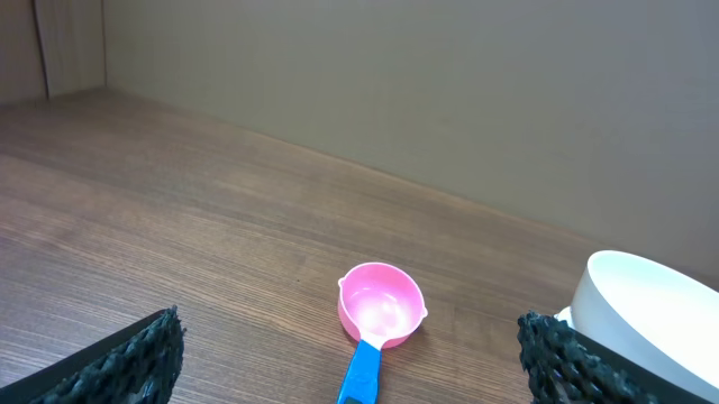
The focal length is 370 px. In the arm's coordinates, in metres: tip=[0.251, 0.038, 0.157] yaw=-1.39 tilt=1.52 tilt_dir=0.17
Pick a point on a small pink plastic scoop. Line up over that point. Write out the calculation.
Small pink plastic scoop: pixel (380, 304)
Where the gripper would land: below the image
Error right in the image: about 0.064 m
Error up in the image: about 0.187 m
Image right, in the arm's axes = (cos(yaw), sin(yaw)) = (cos(-1.39), sin(-1.39)) = (0.180, -0.984)
Image up, in the arm's axes = (-sin(yaw), cos(yaw)) = (0.984, 0.180)
Move = error right * image right + error up * image up = 0.064 * (0.180, -0.984) + 0.187 * (0.984, 0.180) = (0.196, -0.029) m
Goal = tip + move = (0.251, 0.038) + (0.196, -0.029) = (0.447, 0.009) m
Distance to move = sqrt(0.196^2 + (-0.029)^2) = 0.198 m
Lined up to begin with (within 0.02 m)? 0.198 >= 0.02, so no
